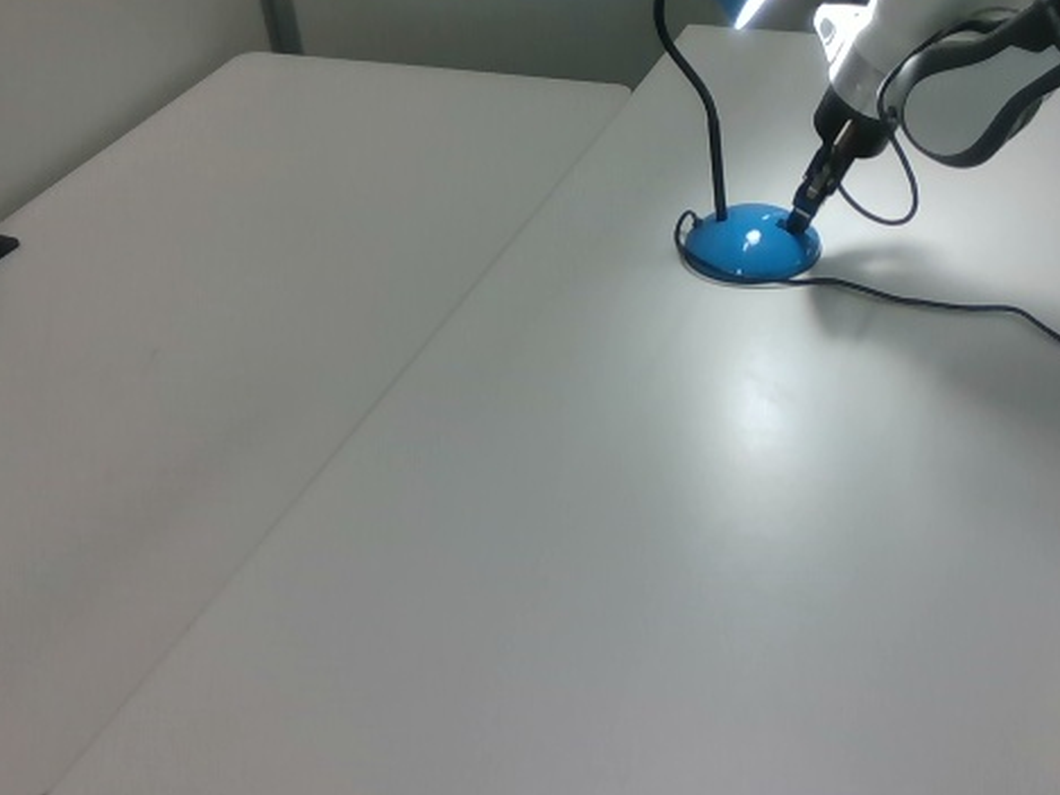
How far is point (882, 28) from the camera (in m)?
1.161
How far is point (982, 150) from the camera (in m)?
1.080
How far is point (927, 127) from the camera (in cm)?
108.2
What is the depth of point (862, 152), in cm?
126.2
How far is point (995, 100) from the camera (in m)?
1.048
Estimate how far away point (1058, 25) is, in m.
0.999
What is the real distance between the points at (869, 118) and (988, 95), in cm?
19.9
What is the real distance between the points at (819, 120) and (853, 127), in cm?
3.8
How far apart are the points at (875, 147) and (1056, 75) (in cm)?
25.8
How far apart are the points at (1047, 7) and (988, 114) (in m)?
0.090
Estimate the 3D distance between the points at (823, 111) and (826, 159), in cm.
4.4
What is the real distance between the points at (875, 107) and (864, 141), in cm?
4.5
